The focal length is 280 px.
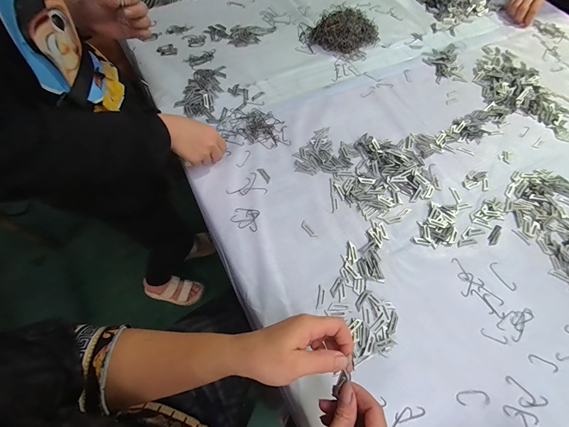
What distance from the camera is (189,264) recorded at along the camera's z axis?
3.826 ft

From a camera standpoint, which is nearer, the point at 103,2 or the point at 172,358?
the point at 172,358

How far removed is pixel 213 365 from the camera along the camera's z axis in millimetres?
277

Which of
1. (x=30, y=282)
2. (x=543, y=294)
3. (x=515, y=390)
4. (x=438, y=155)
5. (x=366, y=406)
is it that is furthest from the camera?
(x=30, y=282)

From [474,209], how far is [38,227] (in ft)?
4.563

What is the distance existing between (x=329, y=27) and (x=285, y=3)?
201 millimetres

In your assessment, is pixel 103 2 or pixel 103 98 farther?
pixel 103 98

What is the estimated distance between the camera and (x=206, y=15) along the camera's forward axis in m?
0.701

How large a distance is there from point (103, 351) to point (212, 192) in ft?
0.922

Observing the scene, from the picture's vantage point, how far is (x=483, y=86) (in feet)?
2.171

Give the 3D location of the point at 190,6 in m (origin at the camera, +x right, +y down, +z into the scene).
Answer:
(-0.240, -0.530, 0.711)

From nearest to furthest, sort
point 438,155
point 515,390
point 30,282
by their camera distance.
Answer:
point 515,390 → point 438,155 → point 30,282

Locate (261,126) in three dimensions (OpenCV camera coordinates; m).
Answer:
(-0.047, -0.179, 0.568)

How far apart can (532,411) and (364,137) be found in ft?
1.607

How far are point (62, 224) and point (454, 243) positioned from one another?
1308 millimetres

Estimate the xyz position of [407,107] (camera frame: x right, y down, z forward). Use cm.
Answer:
(27.9, -24.0, 62.8)

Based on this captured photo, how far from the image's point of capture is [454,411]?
36.8 cm

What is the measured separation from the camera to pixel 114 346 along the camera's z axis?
0.940 feet

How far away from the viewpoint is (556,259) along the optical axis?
0.474 m

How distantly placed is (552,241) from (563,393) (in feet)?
0.787

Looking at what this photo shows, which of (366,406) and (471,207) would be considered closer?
(366,406)

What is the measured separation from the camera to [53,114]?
0.347 metres

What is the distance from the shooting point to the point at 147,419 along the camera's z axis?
0.338 metres
